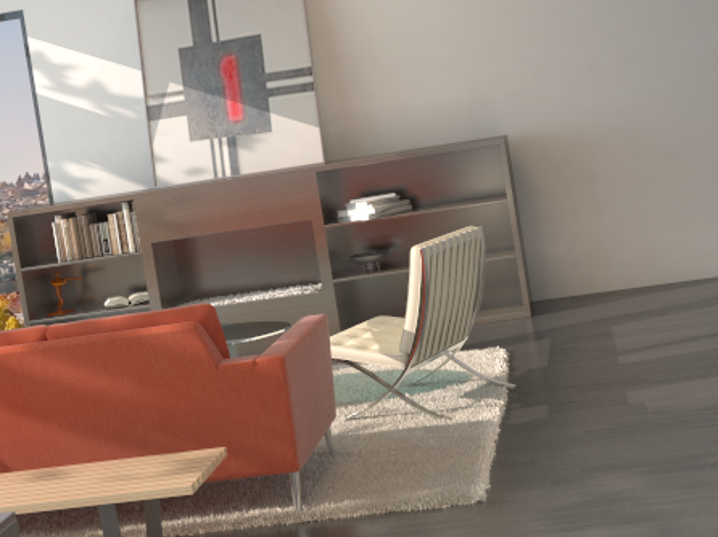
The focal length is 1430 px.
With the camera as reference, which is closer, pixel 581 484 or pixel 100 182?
pixel 581 484

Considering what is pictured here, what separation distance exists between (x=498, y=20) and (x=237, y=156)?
79.2 inches

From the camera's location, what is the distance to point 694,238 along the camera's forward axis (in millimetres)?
9690

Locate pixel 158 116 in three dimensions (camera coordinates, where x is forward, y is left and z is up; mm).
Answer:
(9800, 1387, 1052)

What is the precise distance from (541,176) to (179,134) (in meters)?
2.50

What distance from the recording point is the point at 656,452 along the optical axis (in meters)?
5.57

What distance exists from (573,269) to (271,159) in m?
2.20

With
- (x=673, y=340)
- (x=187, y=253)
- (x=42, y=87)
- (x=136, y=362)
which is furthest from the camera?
(x=42, y=87)

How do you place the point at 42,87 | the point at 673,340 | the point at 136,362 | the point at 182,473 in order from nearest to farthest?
the point at 182,473 → the point at 136,362 → the point at 673,340 → the point at 42,87

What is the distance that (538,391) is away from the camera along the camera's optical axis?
22.9 ft

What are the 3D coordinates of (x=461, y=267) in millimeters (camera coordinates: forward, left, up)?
(6827, -486, 7)

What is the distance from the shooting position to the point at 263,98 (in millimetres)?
9682

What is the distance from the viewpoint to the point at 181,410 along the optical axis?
5.30 metres

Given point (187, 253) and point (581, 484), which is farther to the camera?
point (187, 253)

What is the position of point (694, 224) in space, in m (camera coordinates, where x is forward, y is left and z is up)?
(9.68, -2.26, 0.30)

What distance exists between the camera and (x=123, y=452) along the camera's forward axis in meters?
5.39

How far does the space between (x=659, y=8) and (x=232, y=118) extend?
297cm

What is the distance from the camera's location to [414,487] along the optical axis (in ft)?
18.0

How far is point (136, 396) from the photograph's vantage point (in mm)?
5303

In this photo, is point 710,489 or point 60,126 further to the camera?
point 60,126

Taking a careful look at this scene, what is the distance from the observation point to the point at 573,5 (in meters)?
9.59

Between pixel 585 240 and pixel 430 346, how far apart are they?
3.36 meters

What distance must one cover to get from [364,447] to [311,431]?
0.64 metres
